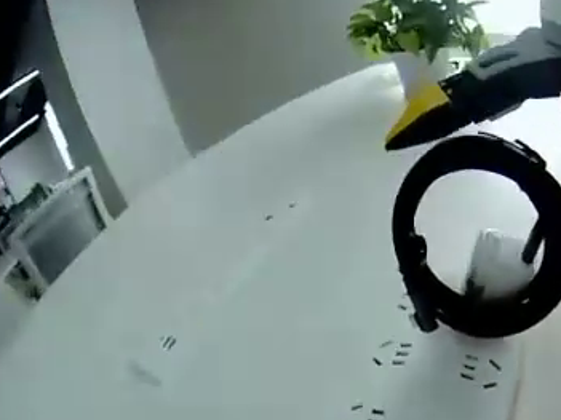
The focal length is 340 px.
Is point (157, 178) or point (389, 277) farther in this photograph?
point (157, 178)

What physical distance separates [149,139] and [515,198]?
8.879ft

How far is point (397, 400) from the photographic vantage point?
0.166 m

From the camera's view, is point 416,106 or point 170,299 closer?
point 416,106

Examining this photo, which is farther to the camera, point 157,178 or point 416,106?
point 157,178

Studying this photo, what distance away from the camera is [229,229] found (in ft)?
1.479

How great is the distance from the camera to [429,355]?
0.184 m

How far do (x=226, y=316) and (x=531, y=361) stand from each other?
25.1 cm

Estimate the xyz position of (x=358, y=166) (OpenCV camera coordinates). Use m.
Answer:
(0.110, -0.064, 0.480)

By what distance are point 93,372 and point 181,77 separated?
317.4 centimetres

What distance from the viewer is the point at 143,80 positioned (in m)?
2.456

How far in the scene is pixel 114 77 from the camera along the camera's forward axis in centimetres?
226.2

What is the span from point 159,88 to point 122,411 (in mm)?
2777

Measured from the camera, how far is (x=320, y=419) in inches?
6.91

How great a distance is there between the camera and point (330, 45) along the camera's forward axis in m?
2.194

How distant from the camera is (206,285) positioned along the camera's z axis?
35.4cm

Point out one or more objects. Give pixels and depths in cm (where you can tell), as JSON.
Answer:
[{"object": "white desk", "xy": [206, 328], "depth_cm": 29.3}, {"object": "charger", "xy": [494, 259]}, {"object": "potted plant", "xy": [424, 15], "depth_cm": 68.7}]

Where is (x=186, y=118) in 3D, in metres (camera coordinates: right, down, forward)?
(-0.977, -0.949, 3.277)
